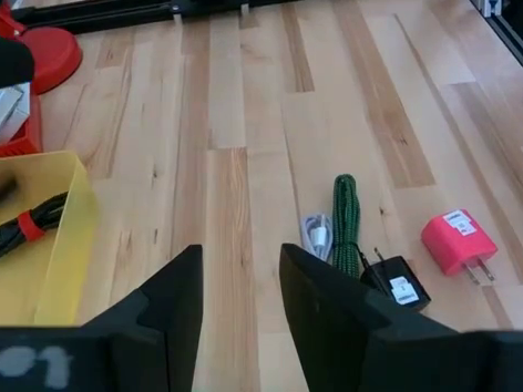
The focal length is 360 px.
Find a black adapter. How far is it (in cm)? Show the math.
Pixel: (397, 285)
Edges: (360, 257), (429, 297)
Size in pixels = √((429 - 360)² + (297 - 257)²) = 80 px
Physical size ≈ 6.2 cm
Distance = focal length · physical size / size in pixels = 360 · 6.2 / 80 = 27.9 cm
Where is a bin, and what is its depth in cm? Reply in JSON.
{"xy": [71, 261], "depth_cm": 31.6}
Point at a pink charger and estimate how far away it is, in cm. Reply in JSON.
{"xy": [459, 240], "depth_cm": 27.3}
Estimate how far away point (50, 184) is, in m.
0.377
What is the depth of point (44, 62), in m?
0.524
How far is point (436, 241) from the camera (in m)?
0.289
